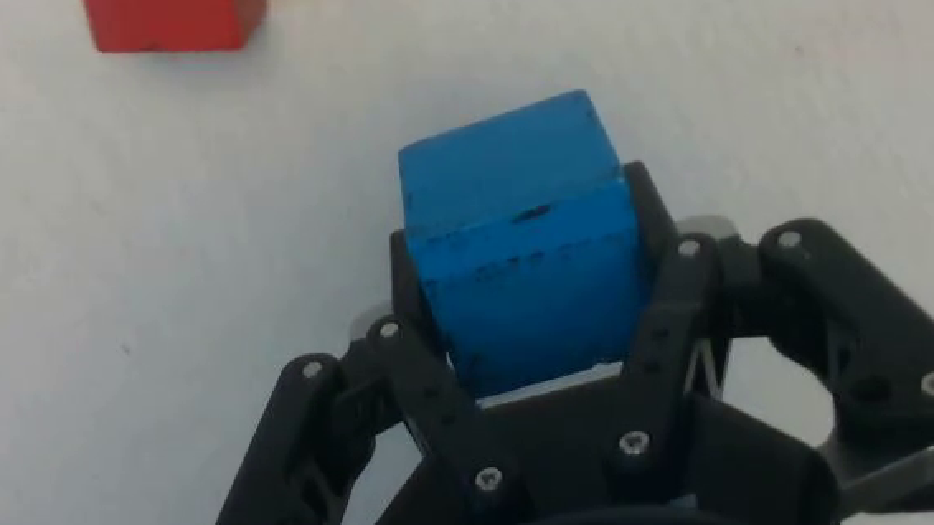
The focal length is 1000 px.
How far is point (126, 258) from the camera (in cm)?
42.5
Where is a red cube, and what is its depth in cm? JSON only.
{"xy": [172, 5], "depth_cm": 31.2}
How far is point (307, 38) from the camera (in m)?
0.367
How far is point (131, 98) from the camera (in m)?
0.385
